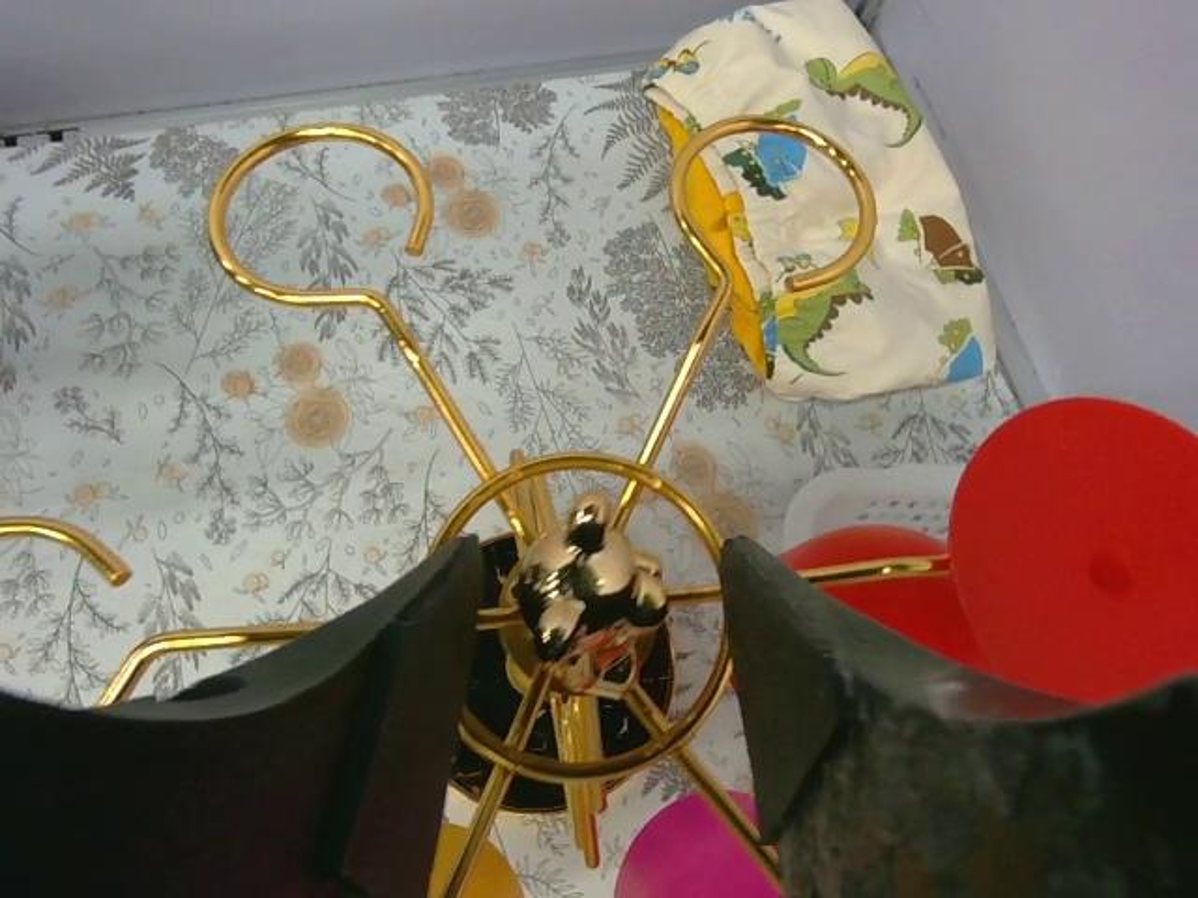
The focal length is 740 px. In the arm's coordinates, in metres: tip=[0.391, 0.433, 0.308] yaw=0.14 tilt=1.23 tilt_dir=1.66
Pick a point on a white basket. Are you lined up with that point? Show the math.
White basket: pixel (905, 494)
Where the gripper would land, going straight down: (601, 549)
Error right in the picture ≈ 0.176 m
Error up in the picture ≈ 0.077 m
Picture right, in the arm's axes = (cos(yaw), sin(yaw)) = (cos(0.14), sin(0.14)) = (0.990, 0.140)
Picture up, in the arm's axes = (-sin(yaw), cos(yaw)) = (-0.140, 0.990)
Move = error right × picture right + error up × picture up = 0.176 × (0.990, 0.140) + 0.077 × (-0.140, 0.990) = (0.163, 0.101) m
Goal = tip + move = (0.391, 0.433) + (0.163, 0.101) = (0.554, 0.534) m
Length of the move = √(0.163² + 0.101²) = 0.192 m
Lined up (within 0.02 m)? 0.192 ≥ 0.02, so no
